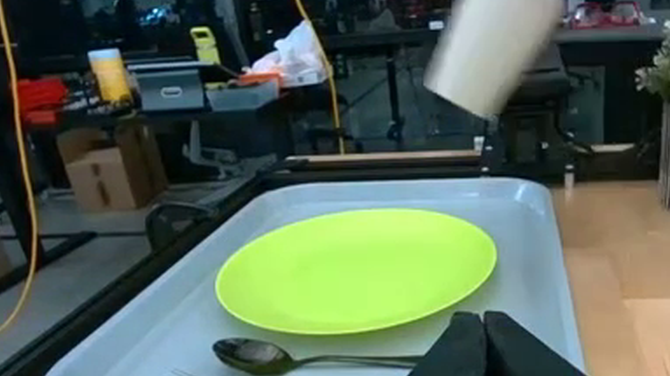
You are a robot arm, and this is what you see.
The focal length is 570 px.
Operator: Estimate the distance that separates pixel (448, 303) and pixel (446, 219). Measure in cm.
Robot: 15.6 cm
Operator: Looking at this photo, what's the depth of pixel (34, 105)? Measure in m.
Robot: 2.331 m
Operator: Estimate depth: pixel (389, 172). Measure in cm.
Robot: 81.1 cm
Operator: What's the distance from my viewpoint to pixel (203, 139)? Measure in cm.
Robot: 335.8 cm
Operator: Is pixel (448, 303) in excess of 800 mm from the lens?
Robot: no
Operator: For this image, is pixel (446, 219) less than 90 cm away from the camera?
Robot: yes
